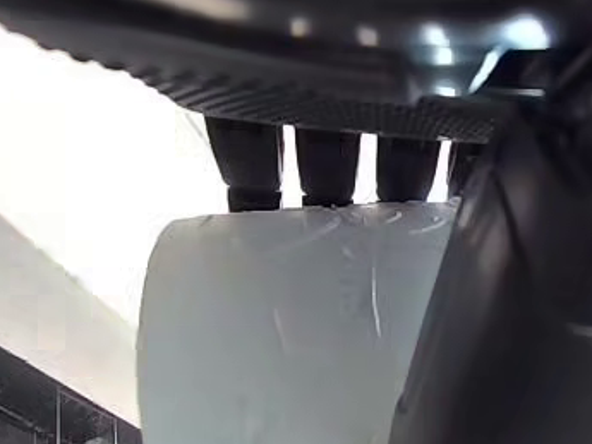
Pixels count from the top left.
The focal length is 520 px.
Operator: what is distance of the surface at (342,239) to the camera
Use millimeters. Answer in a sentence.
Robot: That's 104mm.
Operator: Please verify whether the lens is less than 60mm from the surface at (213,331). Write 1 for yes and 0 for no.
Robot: 0
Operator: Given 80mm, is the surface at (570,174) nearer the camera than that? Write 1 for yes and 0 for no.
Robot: 1
